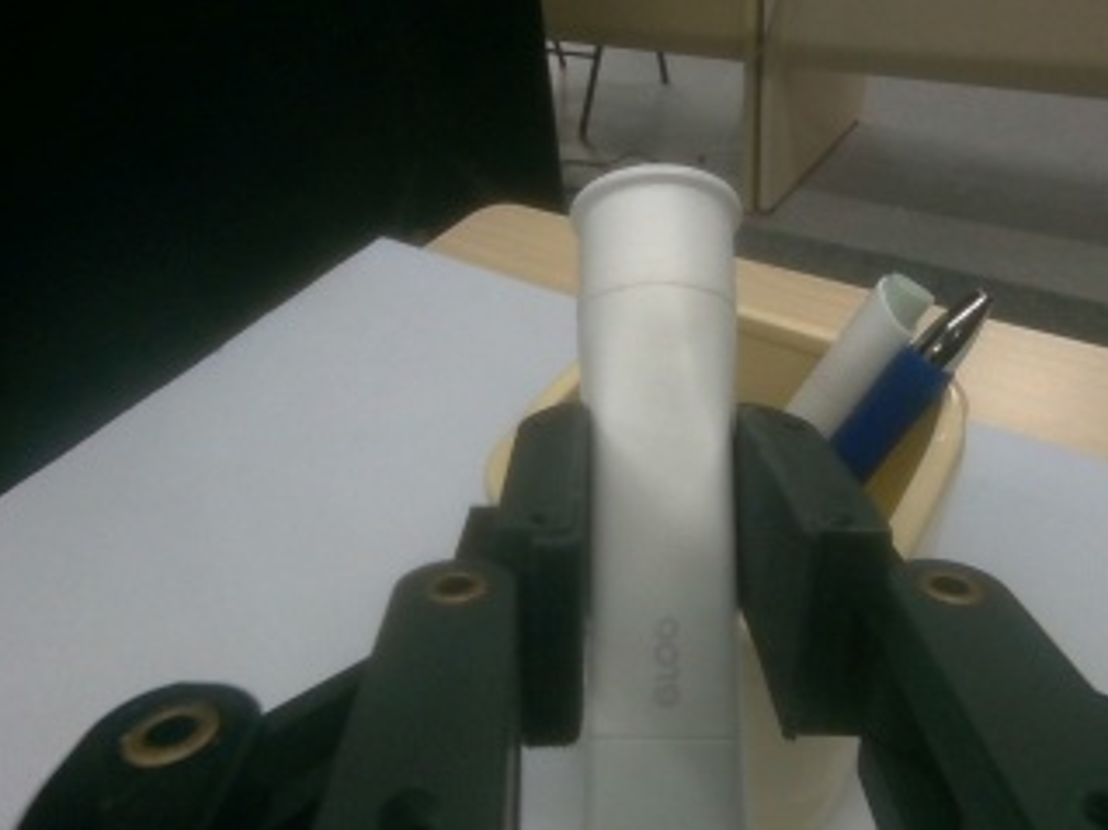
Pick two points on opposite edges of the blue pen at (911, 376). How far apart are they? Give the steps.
Physical size ≈ 1.2 cm
Endpoints: (893, 359), (937, 399)
Apparent size = sqrt((937 - 893)^2 + (399 - 359)^2) = 59 px
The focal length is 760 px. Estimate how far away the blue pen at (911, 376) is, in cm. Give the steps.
Distance from the camera = focal length * physical size / apparent size = 760 * 1.2 / 59 = 15.5 cm
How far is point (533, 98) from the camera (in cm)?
115.9
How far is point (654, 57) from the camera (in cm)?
245.3
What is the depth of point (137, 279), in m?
0.575
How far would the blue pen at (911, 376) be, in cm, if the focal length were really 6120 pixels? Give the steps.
Distance from the camera = focal length * physical size / apparent size = 6120 * 1.2 / 59 = 124.5 cm
